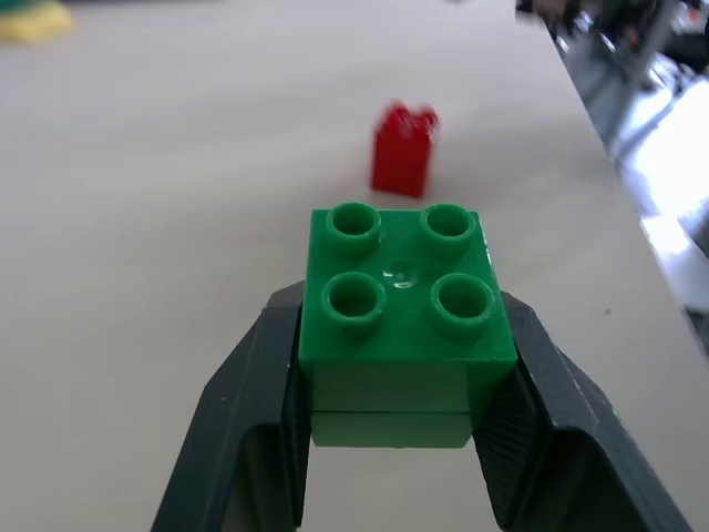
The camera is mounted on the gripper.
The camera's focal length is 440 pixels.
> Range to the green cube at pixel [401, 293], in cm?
About 7.3 centimeters.
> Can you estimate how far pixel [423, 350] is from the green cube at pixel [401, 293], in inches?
Roughly 0.4 inches.
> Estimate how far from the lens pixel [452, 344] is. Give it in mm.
It's 67 millimeters away.
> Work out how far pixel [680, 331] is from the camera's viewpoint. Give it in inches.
7.0 inches.
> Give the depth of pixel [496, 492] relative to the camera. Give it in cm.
Around 7.3 centimeters.
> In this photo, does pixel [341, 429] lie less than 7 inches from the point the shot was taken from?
yes
